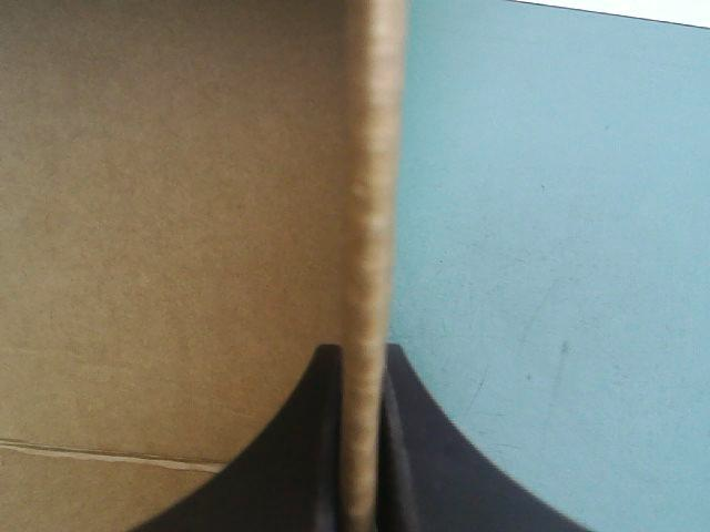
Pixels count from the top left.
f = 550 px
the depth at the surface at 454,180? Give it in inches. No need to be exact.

20

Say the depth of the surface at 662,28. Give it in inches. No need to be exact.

21

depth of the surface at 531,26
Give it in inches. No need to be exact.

22

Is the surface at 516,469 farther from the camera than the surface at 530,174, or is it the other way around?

surface at 530,174

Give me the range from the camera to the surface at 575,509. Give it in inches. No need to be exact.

15

